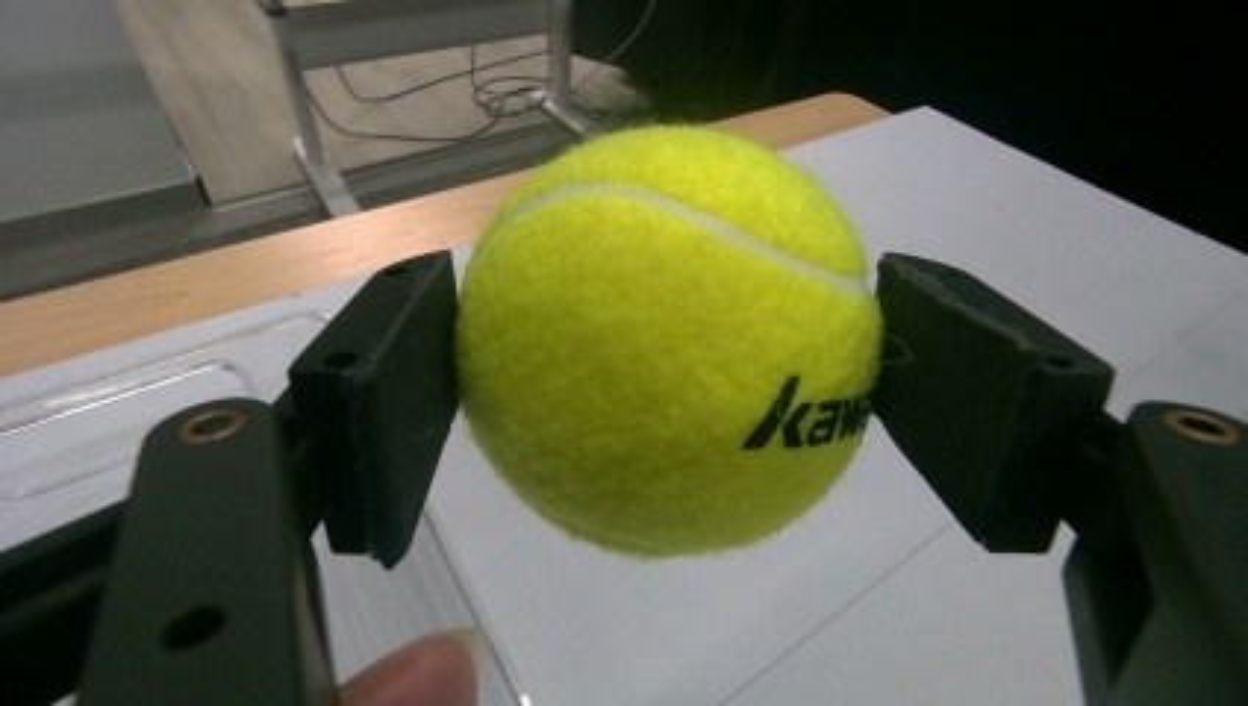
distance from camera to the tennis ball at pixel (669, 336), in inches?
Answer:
2.6 in.
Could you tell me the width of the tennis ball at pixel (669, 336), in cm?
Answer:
5.4 cm.
